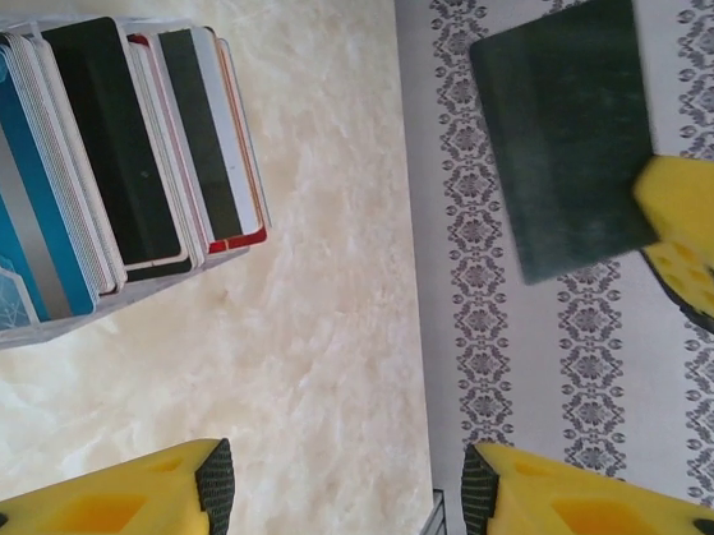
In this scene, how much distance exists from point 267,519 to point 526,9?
61.4cm

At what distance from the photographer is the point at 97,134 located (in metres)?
0.18

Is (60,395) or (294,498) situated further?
(294,498)

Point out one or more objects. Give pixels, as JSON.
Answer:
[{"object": "clear rack", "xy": [59, 327]}]

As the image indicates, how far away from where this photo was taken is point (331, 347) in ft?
1.46

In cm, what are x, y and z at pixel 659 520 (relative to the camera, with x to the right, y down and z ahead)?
(3.8, 3.2, 6.3)

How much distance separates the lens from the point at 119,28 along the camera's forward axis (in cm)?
17.1

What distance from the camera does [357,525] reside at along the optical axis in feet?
1.55

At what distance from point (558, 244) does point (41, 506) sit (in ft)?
0.54

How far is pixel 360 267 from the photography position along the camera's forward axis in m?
0.51

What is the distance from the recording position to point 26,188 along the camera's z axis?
0.16 metres

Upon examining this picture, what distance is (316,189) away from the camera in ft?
1.42

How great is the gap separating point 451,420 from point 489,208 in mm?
297

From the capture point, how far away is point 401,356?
0.60 metres

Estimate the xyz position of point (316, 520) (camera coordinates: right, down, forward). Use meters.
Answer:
(-0.034, 0.208, 0.405)

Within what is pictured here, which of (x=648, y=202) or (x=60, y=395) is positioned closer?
(x=648, y=202)

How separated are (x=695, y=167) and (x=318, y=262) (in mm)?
304

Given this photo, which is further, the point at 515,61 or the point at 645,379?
the point at 645,379
